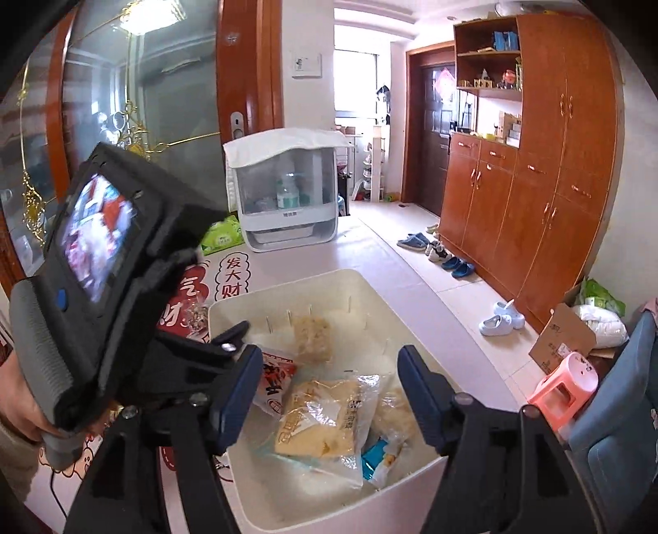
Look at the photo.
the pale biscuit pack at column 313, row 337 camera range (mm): 369
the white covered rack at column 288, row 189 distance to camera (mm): 576
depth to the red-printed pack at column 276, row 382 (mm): 286
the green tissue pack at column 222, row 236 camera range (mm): 644
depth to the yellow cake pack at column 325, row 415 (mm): 252
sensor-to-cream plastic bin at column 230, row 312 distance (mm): 364
